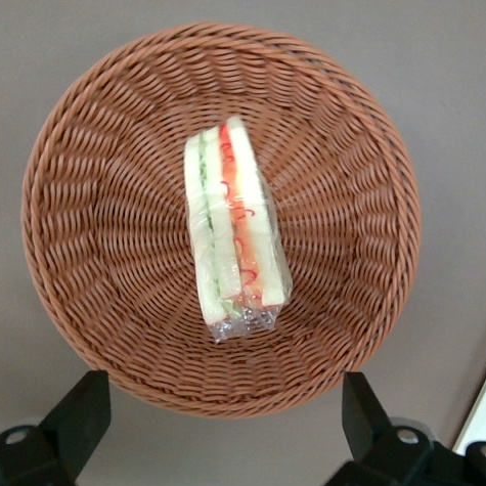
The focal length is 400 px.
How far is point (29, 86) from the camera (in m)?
0.322
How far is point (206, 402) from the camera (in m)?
0.323
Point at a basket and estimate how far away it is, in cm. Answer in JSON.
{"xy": [108, 255], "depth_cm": 33.9}
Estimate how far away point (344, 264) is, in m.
0.332
